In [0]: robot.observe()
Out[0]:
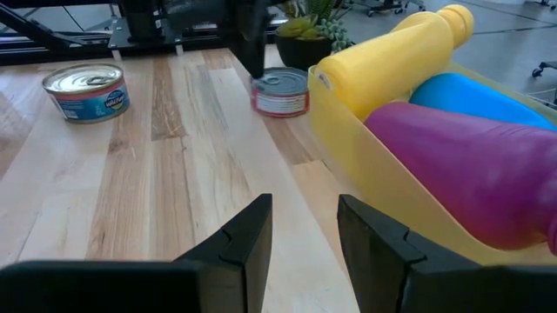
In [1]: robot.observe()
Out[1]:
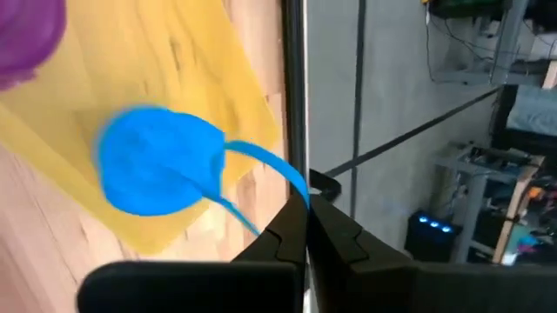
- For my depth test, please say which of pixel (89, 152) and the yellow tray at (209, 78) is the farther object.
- the yellow tray at (209, 78)
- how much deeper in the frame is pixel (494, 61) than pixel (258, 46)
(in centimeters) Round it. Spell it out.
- one hundred ninety-one centimetres
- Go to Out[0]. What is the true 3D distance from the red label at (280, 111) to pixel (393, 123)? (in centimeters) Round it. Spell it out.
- sixteen centimetres
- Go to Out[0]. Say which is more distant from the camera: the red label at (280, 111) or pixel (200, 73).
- pixel (200, 73)
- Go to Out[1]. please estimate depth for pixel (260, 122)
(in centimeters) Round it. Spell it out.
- thirty-eight centimetres
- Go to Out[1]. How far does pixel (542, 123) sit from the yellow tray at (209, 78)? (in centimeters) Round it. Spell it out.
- four hundred seventy-seven centimetres
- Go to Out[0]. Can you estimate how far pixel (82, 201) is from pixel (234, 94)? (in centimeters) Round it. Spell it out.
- twenty-three centimetres
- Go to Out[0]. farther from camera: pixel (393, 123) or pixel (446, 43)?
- pixel (446, 43)
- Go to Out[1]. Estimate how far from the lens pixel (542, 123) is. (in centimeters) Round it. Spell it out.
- three hundred fifty-nine centimetres
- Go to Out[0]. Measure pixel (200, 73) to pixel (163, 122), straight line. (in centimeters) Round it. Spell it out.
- fifteen centimetres
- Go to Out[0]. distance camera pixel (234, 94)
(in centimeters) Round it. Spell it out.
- forty-one centimetres
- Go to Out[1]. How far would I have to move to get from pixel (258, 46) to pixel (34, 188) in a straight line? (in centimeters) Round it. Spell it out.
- twenty-seven centimetres
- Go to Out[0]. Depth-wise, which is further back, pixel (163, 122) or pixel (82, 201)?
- pixel (163, 122)
